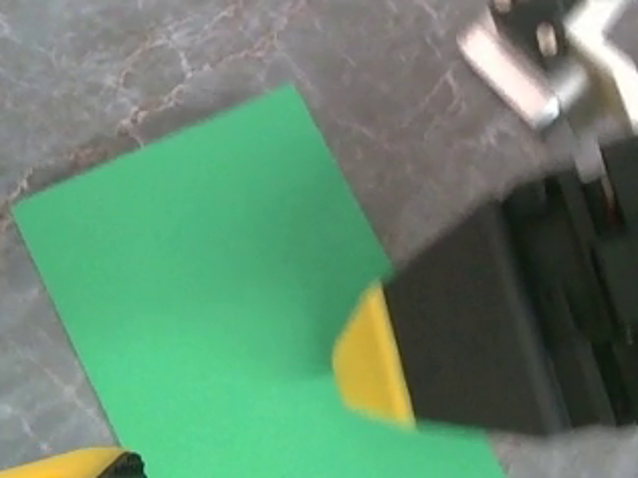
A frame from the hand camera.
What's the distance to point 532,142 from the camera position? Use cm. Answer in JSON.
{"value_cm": 34.4}
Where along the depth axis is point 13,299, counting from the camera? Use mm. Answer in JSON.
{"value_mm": 241}
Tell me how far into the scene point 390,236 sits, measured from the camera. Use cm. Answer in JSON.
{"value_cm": 29.8}
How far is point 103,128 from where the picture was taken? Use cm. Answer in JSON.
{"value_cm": 26.9}
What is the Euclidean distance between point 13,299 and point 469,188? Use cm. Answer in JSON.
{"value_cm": 17.5}
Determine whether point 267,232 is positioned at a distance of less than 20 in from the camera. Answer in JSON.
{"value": true}
